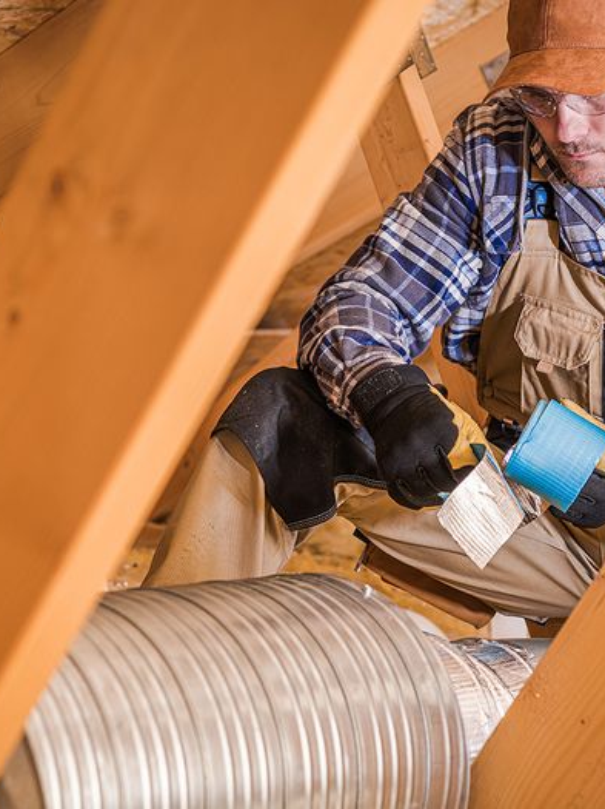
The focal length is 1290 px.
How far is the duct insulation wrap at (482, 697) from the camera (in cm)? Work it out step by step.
Endpoints: (473, 638), (473, 761)
Real size ≈ 13.2 cm
Apparent size = 761 − 638 = 123 px
Depth = focal length × real size / apparent size = 1290 × 13.2 / 123 = 138.4 cm
